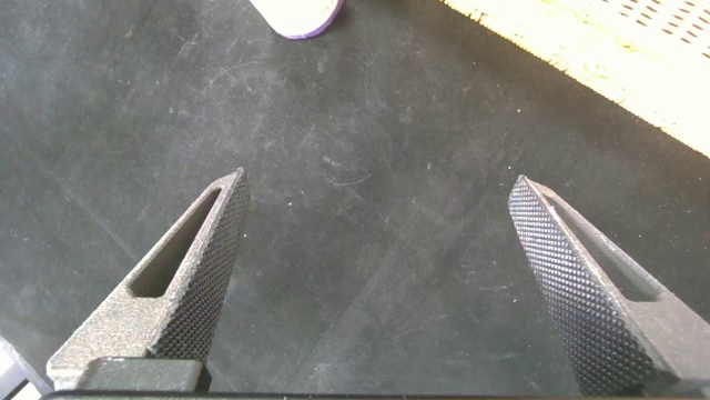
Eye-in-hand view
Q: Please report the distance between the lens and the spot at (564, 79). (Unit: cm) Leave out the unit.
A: 24.2
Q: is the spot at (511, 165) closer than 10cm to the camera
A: no
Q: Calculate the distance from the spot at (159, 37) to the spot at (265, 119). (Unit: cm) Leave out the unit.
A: 12.7
